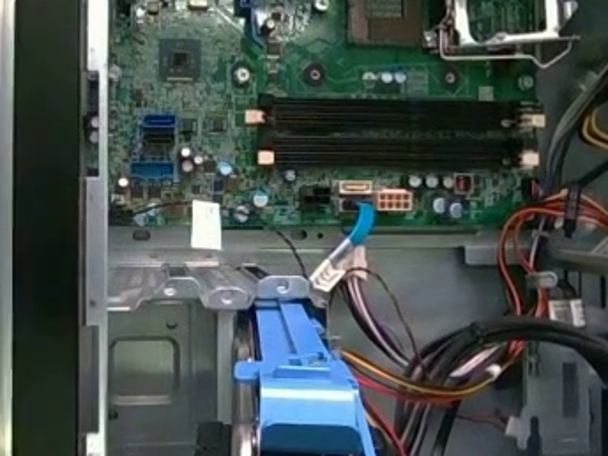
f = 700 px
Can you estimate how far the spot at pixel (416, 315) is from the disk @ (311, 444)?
around 281 mm
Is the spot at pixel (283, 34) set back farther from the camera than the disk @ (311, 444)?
yep
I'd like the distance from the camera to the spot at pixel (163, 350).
around 376 mm
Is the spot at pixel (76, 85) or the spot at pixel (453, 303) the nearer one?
the spot at pixel (76, 85)
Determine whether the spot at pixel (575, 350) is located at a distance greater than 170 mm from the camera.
yep
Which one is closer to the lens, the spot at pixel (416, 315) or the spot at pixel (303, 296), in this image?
the spot at pixel (303, 296)
